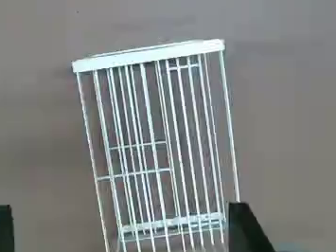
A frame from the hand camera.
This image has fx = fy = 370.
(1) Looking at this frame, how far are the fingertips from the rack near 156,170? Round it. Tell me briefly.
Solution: Roughly 15 in.
